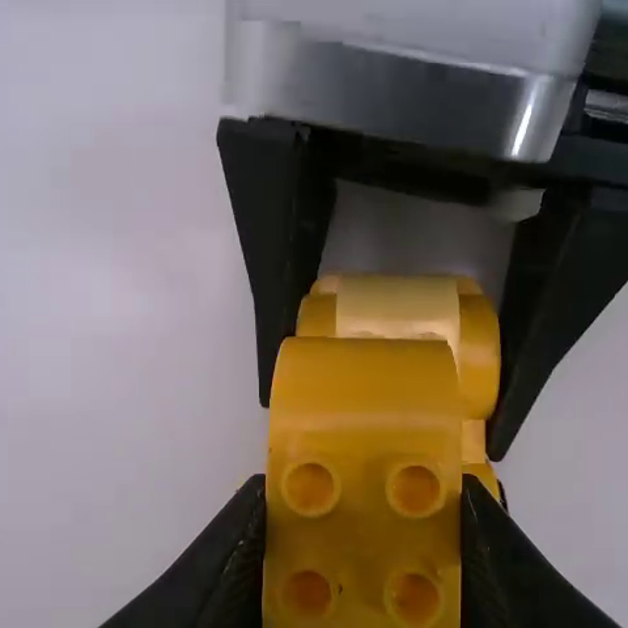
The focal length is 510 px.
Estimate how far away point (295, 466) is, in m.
0.081
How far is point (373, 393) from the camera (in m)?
0.087
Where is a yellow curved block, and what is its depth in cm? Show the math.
Position in the image: (366, 412)
Opposite edges: (267, 482), (459, 486)
Span in pixels = sqrt((459 - 267)^2 + (486 - 482)^2) = 192 px
Actual span: about 3.1 cm
Depth = focal length * actual span / span in pixels = 510 * 3.1 / 192 = 8.2 cm
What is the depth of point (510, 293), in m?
0.159
